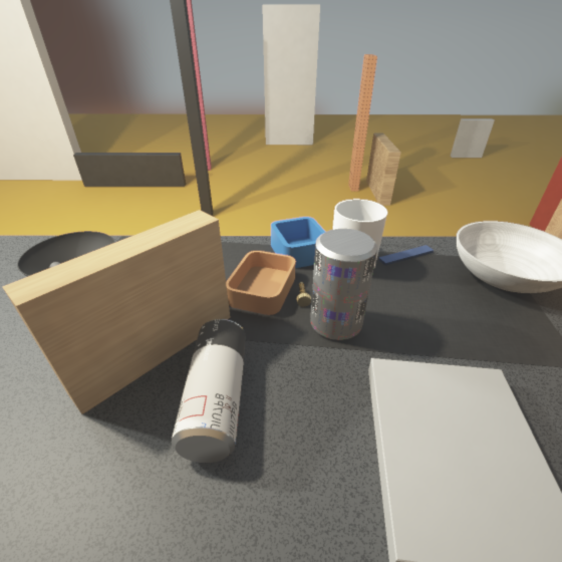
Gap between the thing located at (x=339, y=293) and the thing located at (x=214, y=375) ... 3 in
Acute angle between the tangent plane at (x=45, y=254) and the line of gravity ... 45 degrees
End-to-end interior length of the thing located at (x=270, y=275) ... 4 in
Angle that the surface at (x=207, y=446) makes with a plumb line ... 0 degrees
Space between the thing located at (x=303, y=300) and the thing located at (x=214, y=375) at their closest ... 4 in
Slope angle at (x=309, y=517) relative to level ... 0 degrees
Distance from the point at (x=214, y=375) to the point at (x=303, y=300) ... 7 in
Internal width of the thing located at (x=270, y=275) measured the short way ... 3 in
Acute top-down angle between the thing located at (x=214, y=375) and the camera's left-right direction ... 89 degrees
